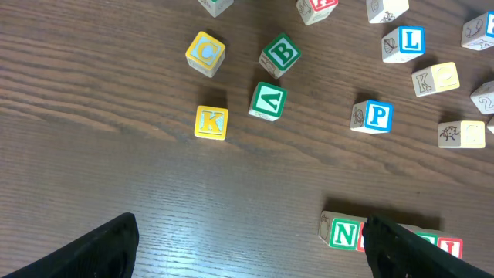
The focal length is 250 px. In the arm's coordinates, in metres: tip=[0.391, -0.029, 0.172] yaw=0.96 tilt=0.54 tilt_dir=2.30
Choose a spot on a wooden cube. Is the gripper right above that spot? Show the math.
Wooden cube: at (282, 53)
Spot straight below the gripper: (225, 180)
Gap right in the image: about 0.054 m
Gap up in the image: about 0.132 m
Image right, in the arm's axes = (cos(yaw), sin(yaw)) = (cos(0.96), sin(0.96)) = (0.574, 0.819)
Image up, in the arm's axes = (-sin(yaw), cos(yaw)) = (-0.819, 0.574)
Move = gap right * image right + gap up * image up = 0.054 * (0.574, 0.819) + 0.132 * (-0.819, 0.574) = (-0.077, 0.120) m
Target = tip + move = (0.391, -0.029) + (-0.077, 0.120) = (0.314, 0.091) m
Length of the move = sqrt((-0.077)^2 + 0.120^2) = 0.143 m
Lined up (within 0.02 m)? 0.143 >= 0.02, so no
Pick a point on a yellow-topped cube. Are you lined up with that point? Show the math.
Yellow-topped cube: at (211, 116)
Spot straight below the gripper: (225, 180)
Gap right in the image: about -0.015 m
Gap up in the image: about 0.065 m
Image right, in the arm's axes = (cos(yaw), sin(yaw)) = (cos(0.96), sin(0.96)) = (0.574, 0.819)
Image up, in the arm's axes = (-sin(yaw), cos(yaw)) = (-0.819, 0.574)
Move = gap right * image right + gap up * image up = -0.015 * (0.574, 0.819) + 0.065 * (-0.819, 0.574) = (-0.062, 0.025) m
Target = tip + move = (0.391, -0.029) + (-0.062, 0.025) = (0.329, -0.004) m
Length of the move = sqrt((-0.062)^2 + 0.025^2) = 0.067 m
Lined up (within 0.02 m)? 0.067 >= 0.02, so no
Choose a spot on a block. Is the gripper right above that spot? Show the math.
Block: at (404, 42)
Spot straight below the gripper: (225, 180)
Gap right in the image: about 0.189 m
Gap up in the image: about 0.152 m
Image right, in the arm's axes = (cos(yaw), sin(yaw)) = (cos(0.96), sin(0.96)) = (0.574, 0.819)
Image up, in the arm's axes = (-sin(yaw), cos(yaw)) = (-0.819, 0.574)
Move = gap right * image right + gap up * image up = 0.189 * (0.574, 0.819) + 0.152 * (-0.819, 0.574) = (-0.016, 0.242) m
Target = tip + move = (0.391, -0.029) + (-0.016, 0.242) = (0.375, 0.213) m
Length of the move = sqrt((-0.016)^2 + 0.242^2) = 0.243 m
Lined up (within 0.02 m)? 0.243 >= 0.02, so no
